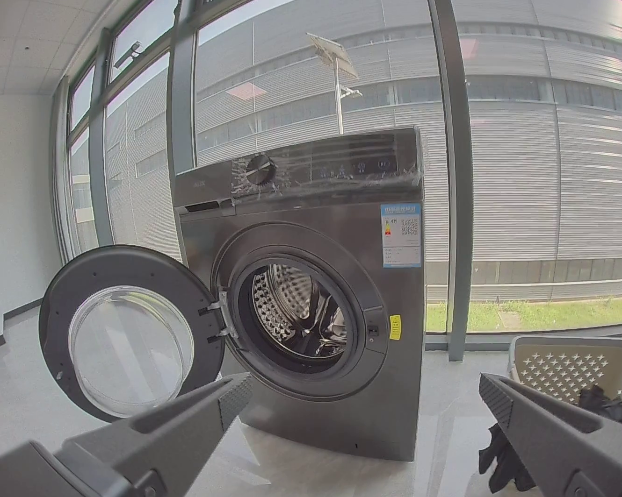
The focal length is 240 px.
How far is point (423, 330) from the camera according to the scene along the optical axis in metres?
0.41

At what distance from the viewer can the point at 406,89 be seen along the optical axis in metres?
0.87

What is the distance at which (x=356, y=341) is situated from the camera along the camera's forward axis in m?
0.47

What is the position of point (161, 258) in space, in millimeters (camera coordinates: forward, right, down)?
(515, -336, 21)

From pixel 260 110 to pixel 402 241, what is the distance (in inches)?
45.16

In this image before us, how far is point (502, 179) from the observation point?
781 mm

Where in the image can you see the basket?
[574, 364]

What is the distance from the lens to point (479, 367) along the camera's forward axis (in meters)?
0.80

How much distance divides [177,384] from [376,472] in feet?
1.88

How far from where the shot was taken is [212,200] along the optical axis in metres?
0.53

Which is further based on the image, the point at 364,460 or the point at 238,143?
the point at 238,143

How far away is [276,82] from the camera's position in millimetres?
1109

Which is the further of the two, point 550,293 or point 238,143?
point 238,143

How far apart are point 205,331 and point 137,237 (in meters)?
1.86

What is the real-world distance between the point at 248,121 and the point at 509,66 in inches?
49.92

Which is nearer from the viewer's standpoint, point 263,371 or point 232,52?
point 263,371

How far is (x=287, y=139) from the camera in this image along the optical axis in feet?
3.77

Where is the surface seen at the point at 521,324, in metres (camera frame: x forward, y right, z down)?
(0.851, 0.983, 0.368)
